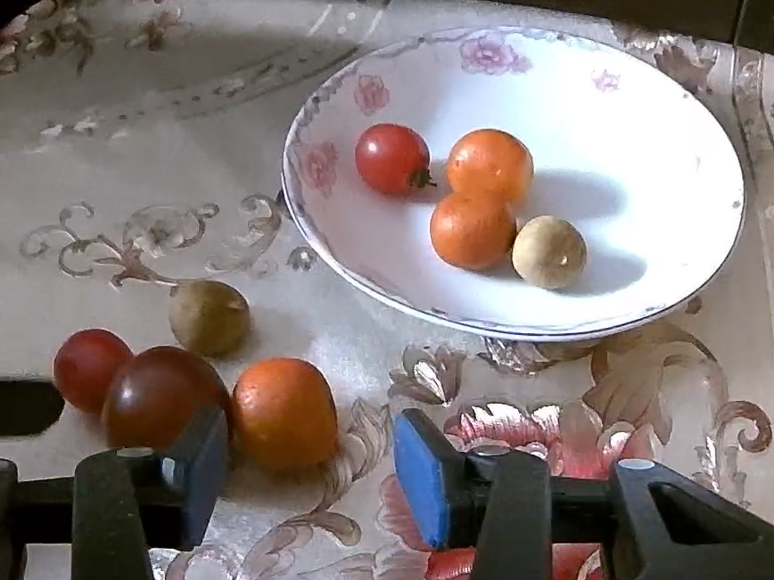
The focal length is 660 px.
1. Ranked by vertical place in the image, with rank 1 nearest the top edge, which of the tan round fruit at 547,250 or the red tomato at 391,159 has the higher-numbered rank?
The tan round fruit.
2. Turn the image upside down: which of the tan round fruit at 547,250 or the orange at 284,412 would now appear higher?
The orange.
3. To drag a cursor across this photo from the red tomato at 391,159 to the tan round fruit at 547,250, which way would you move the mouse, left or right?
Right.
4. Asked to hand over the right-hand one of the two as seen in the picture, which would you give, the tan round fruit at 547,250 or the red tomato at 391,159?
The tan round fruit.
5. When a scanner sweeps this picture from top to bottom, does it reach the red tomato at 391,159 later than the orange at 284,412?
No.
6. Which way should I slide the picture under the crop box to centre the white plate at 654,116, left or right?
Left.
